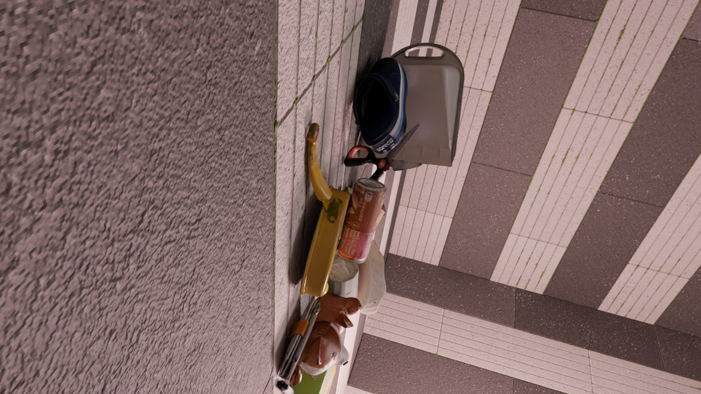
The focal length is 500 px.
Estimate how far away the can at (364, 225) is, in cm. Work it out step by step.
Opposite edges: (372, 178), (350, 261)
Physical size ≈ 15.4 cm
Apparent size = √((372 − 350)² + (261 − 178)²) = 86 px
Depth = focal length × physical size ÷ apparent size = 500 × 15.4 ÷ 86 = 89.5 cm
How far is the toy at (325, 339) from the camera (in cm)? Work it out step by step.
Opposite edges: (330, 292), (297, 385)
Physical size ≈ 20.5 cm
Apparent size = √((330 − 297)² + (385 − 292)²) = 99 px
Depth = focal length × physical size ÷ apparent size = 500 × 20.5 ÷ 99 = 103.5 cm
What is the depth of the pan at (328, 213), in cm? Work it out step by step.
Opposite edges: (318, 124), (312, 296)
Physical size ≈ 28.3 cm
Apparent size = √((318 − 312)² + (296 − 124)²) = 172 px
Depth = focal length × physical size ÷ apparent size = 500 × 28.3 ÷ 172 = 82.3 cm
